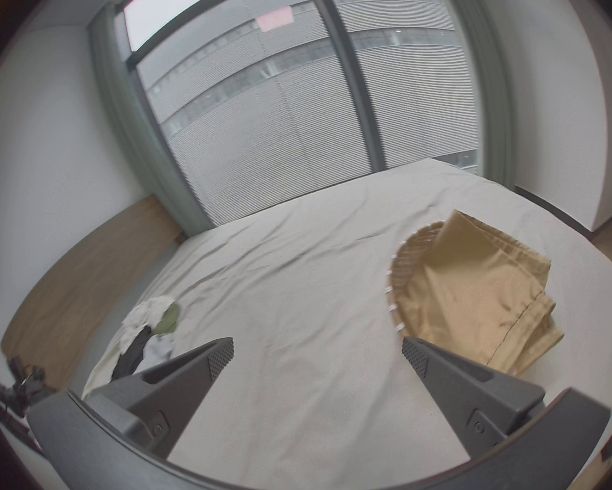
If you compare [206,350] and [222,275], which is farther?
[222,275]

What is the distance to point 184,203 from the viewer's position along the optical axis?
48.04 inches

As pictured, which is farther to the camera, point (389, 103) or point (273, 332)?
point (389, 103)

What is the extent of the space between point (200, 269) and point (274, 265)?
458 mm

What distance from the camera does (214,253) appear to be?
909 millimetres

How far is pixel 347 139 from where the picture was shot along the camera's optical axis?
1.099m

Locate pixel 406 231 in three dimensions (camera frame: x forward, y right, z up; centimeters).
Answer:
(50.1, 30.0, 4.0)

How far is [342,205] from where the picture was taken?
0.806 metres

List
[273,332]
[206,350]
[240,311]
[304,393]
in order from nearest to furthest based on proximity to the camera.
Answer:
[206,350] < [304,393] < [273,332] < [240,311]

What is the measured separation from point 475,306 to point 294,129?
1254 millimetres

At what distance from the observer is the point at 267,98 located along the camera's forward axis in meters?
0.948

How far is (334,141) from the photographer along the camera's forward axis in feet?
3.638

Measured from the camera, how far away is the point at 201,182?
49.76 inches

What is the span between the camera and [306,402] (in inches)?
9.80

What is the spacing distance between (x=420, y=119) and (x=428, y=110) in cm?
8.6

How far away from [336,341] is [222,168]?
1326 mm

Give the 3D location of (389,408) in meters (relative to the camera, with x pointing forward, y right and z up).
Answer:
(0.194, 0.121, -0.243)

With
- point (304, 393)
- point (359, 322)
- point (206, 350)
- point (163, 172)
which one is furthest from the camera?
point (163, 172)

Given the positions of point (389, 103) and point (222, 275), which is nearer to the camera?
point (222, 275)

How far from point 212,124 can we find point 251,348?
1.322 m

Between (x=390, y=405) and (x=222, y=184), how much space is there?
1481mm

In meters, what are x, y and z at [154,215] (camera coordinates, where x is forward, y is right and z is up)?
(1.112, -1.121, 0.221)

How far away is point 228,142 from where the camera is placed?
1.101m
